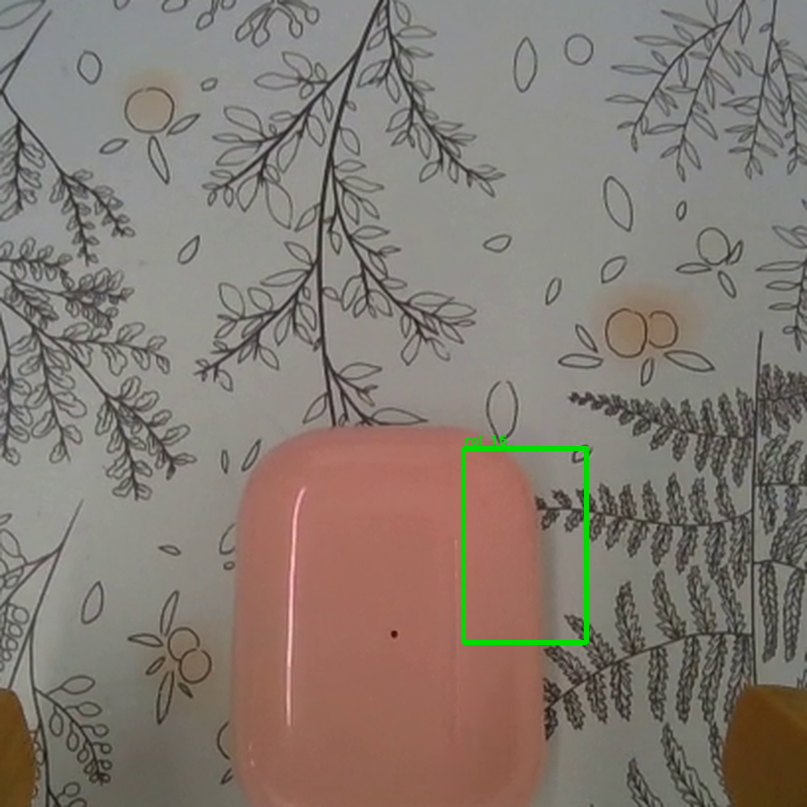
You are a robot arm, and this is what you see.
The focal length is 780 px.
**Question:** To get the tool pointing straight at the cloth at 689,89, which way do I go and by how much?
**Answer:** The move is 6.0 cm to the right and 6.7 cm up.

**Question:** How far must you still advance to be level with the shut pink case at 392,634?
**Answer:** About 1.6 cm.

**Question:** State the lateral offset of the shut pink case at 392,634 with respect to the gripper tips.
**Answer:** Roughly 0.2 cm to the right for the shut pink case at 392,634.

